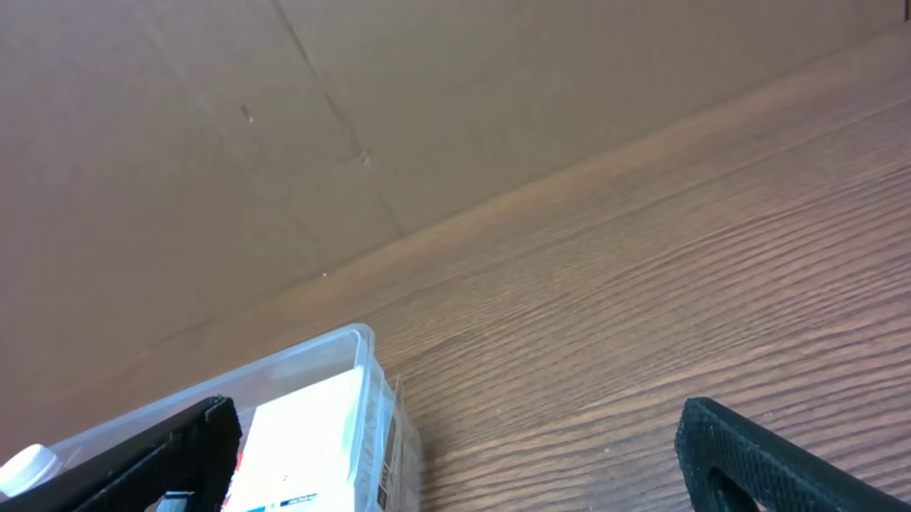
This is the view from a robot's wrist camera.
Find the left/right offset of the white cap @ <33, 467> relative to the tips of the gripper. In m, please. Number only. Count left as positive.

+0.284

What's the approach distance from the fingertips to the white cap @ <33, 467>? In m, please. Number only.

0.148

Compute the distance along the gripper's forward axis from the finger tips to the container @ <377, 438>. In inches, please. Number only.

4.8

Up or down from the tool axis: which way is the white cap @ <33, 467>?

down

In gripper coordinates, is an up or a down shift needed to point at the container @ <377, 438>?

down

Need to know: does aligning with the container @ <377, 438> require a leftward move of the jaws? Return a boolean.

true

